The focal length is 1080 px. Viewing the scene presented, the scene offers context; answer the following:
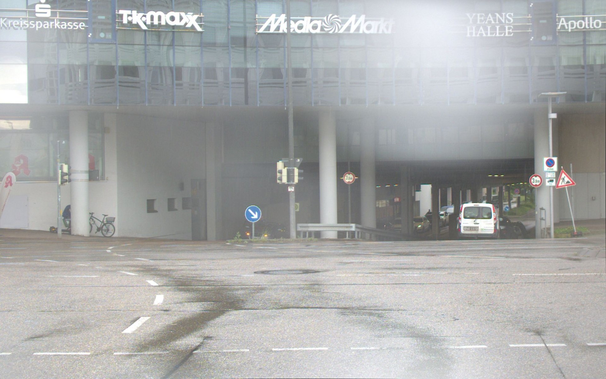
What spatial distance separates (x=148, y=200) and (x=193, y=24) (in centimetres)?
1045

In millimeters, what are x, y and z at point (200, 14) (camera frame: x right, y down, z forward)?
(-4220, -7118, 45349)

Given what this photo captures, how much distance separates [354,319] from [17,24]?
34.2 m

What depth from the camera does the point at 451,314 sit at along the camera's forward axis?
41.1 feet

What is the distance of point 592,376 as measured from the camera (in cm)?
822

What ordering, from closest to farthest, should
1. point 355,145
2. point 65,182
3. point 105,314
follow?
point 105,314, point 65,182, point 355,145

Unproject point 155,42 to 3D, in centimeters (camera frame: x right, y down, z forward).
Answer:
(-607, -593, 4516)

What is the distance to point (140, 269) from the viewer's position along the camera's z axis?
2138cm

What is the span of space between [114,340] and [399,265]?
11.2m

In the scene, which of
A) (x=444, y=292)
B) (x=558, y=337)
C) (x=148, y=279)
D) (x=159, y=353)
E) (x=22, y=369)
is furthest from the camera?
(x=148, y=279)

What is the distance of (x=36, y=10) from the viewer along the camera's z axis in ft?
143

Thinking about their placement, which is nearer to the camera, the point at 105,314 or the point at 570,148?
the point at 105,314

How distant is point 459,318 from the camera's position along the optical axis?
12.2 metres

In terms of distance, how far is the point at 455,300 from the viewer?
14.0 meters

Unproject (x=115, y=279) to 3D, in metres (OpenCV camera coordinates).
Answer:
(-3.26, 1.65, 19.06)

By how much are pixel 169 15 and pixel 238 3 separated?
122 inches

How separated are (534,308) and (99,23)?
34.3 m

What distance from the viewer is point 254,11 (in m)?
46.5

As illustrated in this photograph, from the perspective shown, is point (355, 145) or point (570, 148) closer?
point (570, 148)

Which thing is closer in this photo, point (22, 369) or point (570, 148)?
point (22, 369)

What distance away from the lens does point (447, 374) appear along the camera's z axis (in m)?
8.33

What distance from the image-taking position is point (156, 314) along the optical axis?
13062 millimetres

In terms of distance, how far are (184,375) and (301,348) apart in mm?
1605
